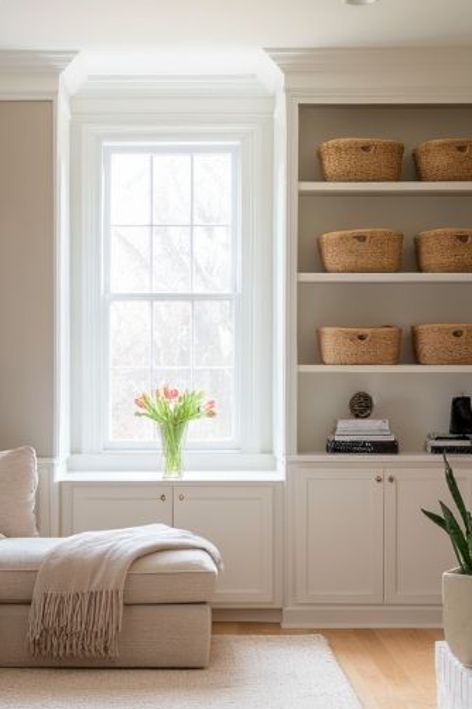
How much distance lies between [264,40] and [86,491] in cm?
224

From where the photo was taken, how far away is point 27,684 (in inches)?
171

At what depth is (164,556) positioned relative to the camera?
15.4 ft

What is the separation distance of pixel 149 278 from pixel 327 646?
2.16 m

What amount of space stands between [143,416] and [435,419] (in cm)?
147

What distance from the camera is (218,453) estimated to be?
604 centimetres

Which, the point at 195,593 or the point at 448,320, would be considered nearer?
the point at 195,593

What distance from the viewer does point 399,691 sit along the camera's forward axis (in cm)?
435

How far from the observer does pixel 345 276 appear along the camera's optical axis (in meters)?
5.52

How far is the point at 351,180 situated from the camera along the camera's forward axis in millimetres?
5566

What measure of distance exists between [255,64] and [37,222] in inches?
51.7

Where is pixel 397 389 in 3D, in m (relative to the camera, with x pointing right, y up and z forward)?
(0.81, -0.18, 5.83)

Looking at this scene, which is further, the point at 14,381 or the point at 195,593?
the point at 14,381

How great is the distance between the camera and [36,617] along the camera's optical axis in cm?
447

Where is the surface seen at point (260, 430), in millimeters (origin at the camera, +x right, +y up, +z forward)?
(129, -400, 6062)

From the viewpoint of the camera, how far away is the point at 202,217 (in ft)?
20.1

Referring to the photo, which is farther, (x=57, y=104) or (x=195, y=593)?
(x=57, y=104)

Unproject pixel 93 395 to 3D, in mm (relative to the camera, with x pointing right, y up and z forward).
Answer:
(-741, -214, 6029)

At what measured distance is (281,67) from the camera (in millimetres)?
5543

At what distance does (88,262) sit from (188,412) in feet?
3.32

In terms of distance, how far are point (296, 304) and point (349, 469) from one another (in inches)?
32.2
